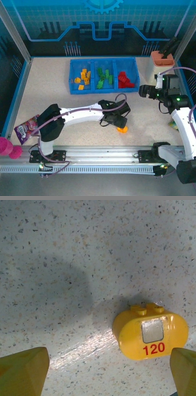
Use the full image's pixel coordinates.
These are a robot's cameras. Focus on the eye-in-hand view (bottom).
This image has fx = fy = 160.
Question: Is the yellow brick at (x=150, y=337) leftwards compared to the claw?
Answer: no

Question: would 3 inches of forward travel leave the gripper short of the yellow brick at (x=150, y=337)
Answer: no

